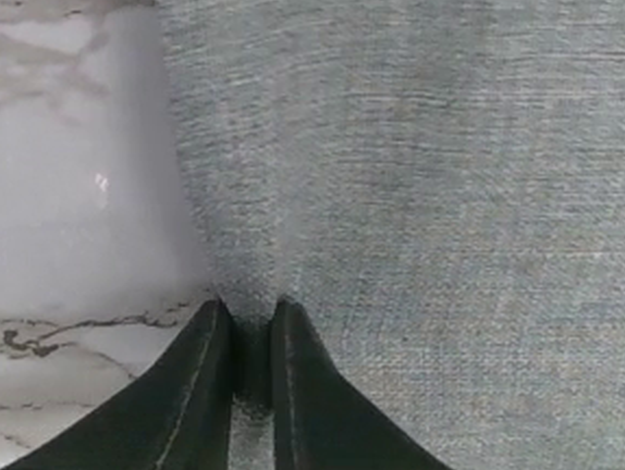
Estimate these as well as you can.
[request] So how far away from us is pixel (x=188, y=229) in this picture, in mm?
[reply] Roughly 143 mm
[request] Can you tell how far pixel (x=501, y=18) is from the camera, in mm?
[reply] Roughly 130 mm
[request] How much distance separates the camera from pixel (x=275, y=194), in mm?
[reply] Roughly 139 mm
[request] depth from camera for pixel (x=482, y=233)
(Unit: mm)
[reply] Roughly 147 mm
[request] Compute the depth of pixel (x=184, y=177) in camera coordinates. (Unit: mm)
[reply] Roughly 138 mm
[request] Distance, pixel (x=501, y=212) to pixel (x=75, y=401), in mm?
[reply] Roughly 85 mm
